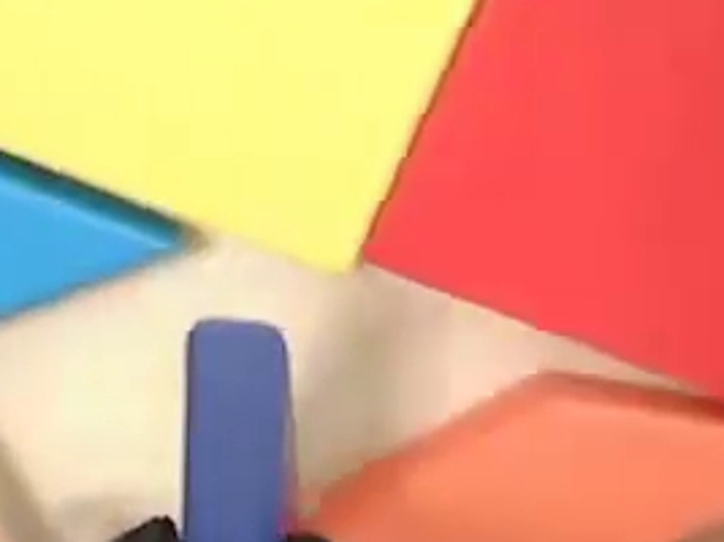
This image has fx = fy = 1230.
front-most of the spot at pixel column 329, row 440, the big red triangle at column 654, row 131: the big red triangle at column 654, row 131
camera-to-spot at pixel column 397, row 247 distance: 13.6 centimeters
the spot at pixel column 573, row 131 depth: 13.3 centimeters
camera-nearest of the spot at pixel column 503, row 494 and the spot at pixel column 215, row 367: the spot at pixel column 215, row 367
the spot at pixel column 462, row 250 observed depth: 13.6 centimeters
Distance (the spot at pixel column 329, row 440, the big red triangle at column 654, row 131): 5.4 centimeters
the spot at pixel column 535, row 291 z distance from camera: 13.9 centimeters
